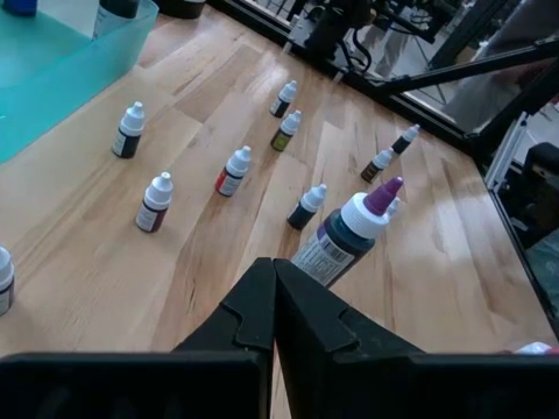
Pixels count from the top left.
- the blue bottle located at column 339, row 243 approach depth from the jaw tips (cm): 11.9
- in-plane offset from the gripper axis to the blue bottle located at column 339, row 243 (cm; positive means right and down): 5.0, 4.3
